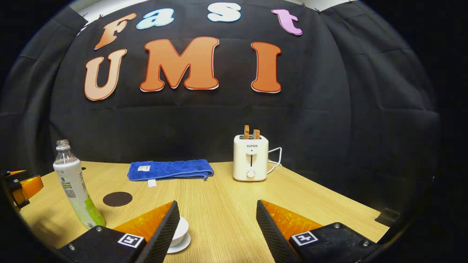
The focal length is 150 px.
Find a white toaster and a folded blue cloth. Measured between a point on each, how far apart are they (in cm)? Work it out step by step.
White toaster: at (250, 163), depth ≈ 52.3 cm
Folded blue cloth: at (169, 170), depth ≈ 58.1 cm
Gap across the image ≈ 31.7 cm
Depth gap = 58.1 − 52.3 = 5.8 cm
Straight-line distance = √(gap across the image² + depth gap²) = √(31.7² + 5.8²) = 32.2 cm
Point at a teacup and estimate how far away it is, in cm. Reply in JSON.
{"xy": [180, 233], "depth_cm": 18.9}
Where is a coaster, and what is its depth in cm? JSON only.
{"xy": [117, 198], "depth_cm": 34.6}
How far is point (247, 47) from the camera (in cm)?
64.4
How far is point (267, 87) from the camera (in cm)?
70.2
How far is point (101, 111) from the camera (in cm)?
62.4
